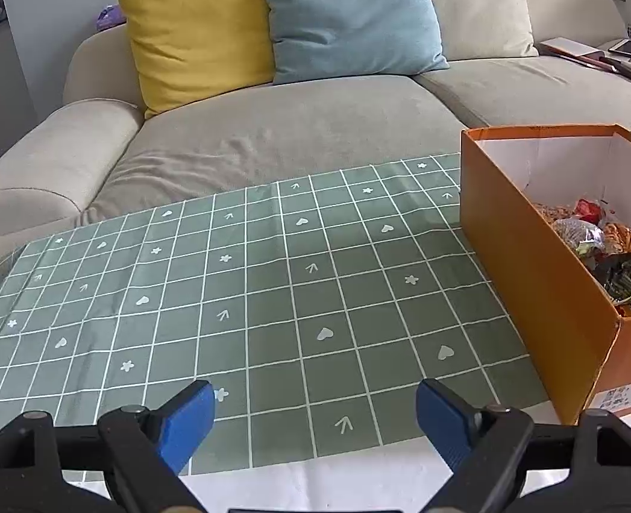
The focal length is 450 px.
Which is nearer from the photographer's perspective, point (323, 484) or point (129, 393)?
point (323, 484)

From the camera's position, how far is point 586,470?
63 mm

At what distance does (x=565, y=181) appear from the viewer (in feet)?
1.581

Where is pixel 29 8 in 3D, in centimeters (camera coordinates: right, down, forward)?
(-100.7, -89.8, 117.3)

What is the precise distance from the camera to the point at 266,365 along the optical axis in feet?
1.236

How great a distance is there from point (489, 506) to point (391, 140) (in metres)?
0.732

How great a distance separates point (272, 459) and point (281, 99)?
0.833 meters

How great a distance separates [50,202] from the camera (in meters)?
0.729

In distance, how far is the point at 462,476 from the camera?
0.224ft

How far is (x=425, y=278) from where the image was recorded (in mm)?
440

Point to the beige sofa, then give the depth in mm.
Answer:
(313, 132), 795 mm

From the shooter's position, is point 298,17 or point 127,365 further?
point 298,17

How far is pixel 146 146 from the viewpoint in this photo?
35.22 inches

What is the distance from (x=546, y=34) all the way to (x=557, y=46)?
0.125 meters

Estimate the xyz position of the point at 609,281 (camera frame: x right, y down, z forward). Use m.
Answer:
(0.267, 0.020, 0.346)

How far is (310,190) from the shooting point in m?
0.628

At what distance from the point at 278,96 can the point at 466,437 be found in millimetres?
991

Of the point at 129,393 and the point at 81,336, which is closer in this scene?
the point at 129,393
